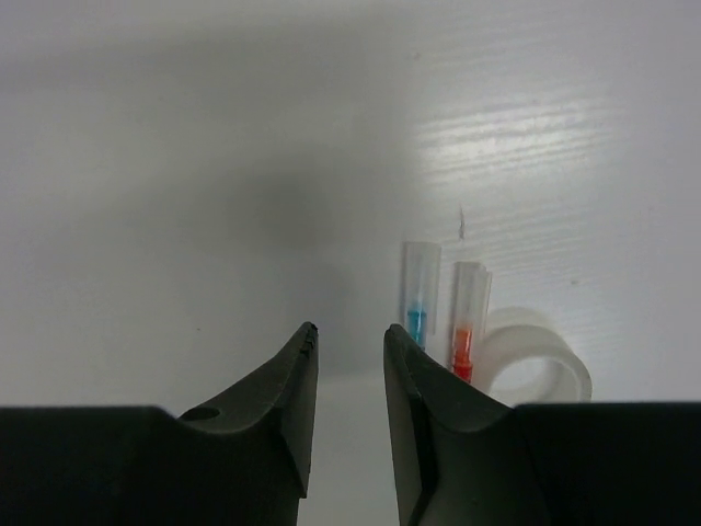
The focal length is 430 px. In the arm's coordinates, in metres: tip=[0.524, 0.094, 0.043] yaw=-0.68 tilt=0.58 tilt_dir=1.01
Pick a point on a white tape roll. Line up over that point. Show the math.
White tape roll: pixel (507, 345)
Where the gripper would land: (360, 285)
Error right in the image ≈ 0.066 m
Error up in the image ≈ -0.025 m
Image right, in the arm's axes = (cos(yaw), sin(yaw)) = (cos(-0.68), sin(-0.68)) = (0.778, -0.629)
Image up, in the arm's axes = (-sin(yaw), cos(yaw)) = (0.629, 0.778)
Move = error right × image right + error up × image up = 0.066 × (0.778, -0.629) + (-0.025) × (0.629, 0.778) = (0.036, -0.061) m
Goal = tip + move = (0.524, 0.094) + (0.036, -0.061) = (0.560, 0.033) m
Length of the move = √(0.036² + (-0.061)²) = 0.071 m
Lined up already (within 0.02 m)? 0.071 ≥ 0.02, so no
